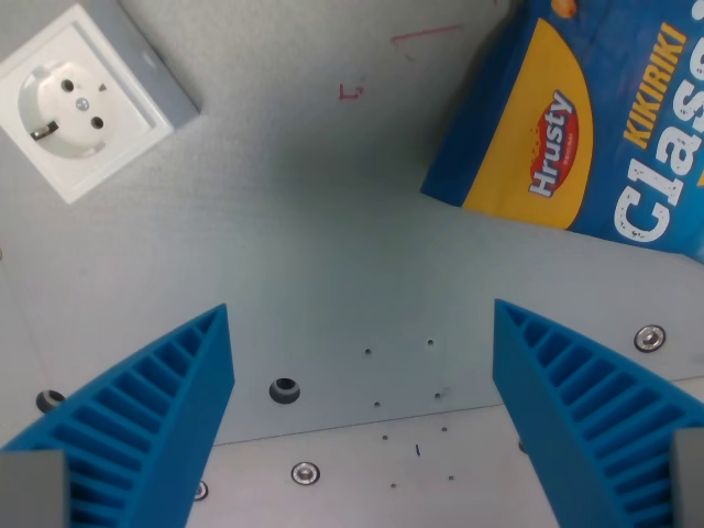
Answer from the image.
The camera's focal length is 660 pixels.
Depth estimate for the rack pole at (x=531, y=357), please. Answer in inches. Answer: No rack pole in view, so I can't say.
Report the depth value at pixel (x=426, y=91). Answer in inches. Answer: Approximately 10.7 inches.
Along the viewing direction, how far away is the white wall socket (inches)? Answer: I'd estimate 9.8 inches.
